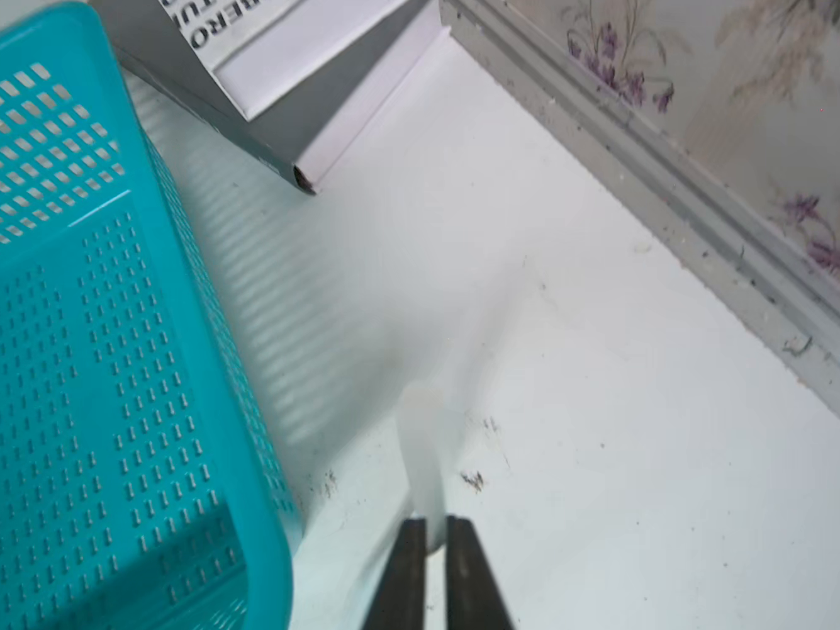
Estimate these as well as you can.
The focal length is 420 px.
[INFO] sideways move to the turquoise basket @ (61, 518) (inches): left 9
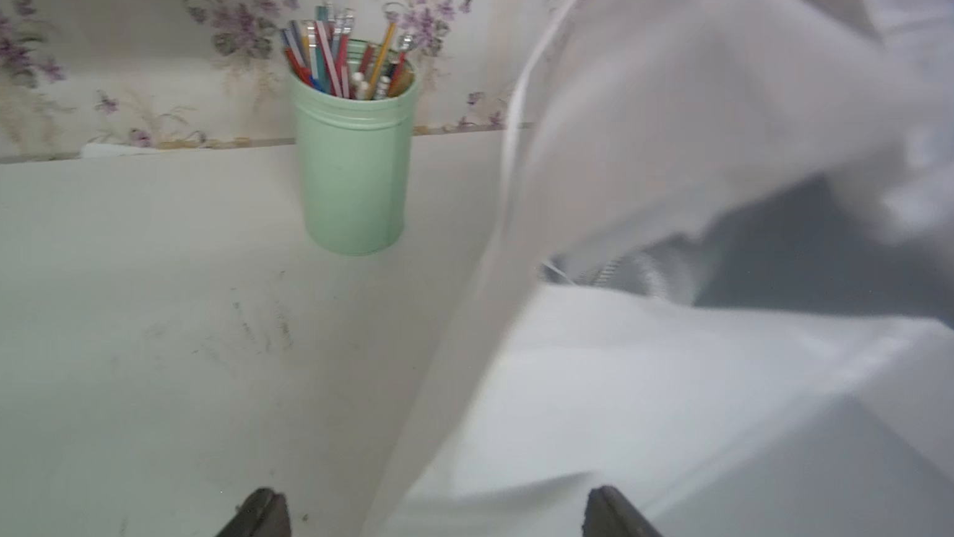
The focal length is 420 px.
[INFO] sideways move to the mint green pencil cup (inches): left 3
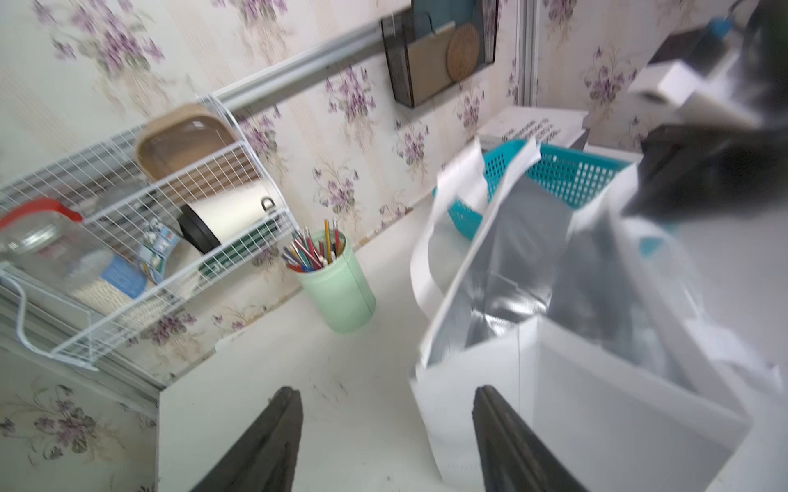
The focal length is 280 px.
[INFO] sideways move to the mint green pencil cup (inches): left 3
